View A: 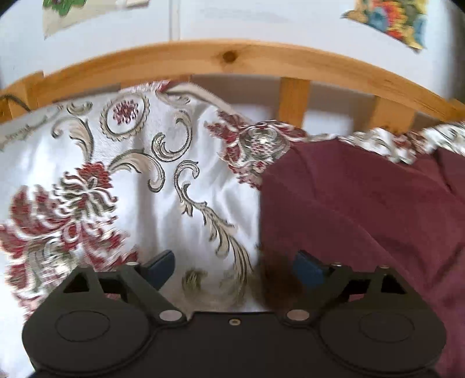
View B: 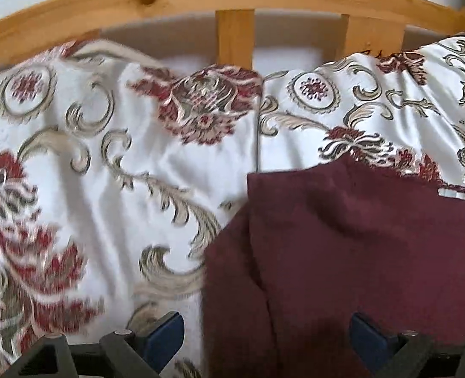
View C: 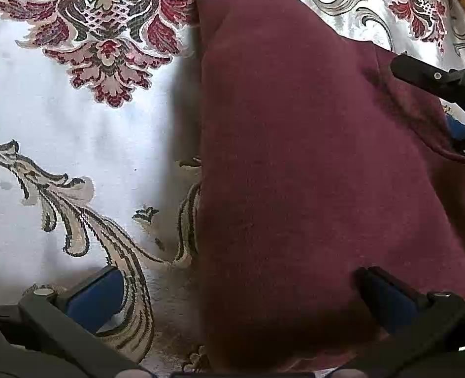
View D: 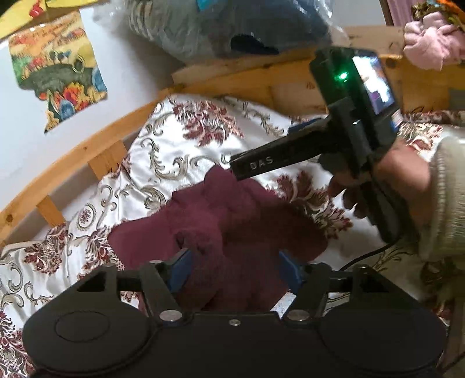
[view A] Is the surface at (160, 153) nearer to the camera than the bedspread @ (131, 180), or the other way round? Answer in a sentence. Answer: The bedspread @ (131, 180) is closer to the camera.
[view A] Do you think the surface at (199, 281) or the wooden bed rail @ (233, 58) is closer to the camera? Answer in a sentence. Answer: The surface at (199, 281) is nearer the lens.
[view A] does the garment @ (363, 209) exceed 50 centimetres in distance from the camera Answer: Nope
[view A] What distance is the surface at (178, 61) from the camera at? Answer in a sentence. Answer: I'd say 26.7 centimetres.
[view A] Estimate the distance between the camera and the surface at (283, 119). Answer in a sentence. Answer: The surface at (283, 119) sits about 34.0 centimetres away.
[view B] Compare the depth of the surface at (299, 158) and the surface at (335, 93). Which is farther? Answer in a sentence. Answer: The surface at (335, 93) sits farther back.
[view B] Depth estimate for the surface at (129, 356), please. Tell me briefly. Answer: About 8.0 centimetres.
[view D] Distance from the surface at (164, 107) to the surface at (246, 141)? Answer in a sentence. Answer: The distance is about 25.0 centimetres.
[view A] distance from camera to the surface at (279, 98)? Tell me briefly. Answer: Estimated at 32.4 centimetres.
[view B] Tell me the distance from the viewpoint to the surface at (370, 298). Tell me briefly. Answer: Somewhere near 18.5 centimetres.
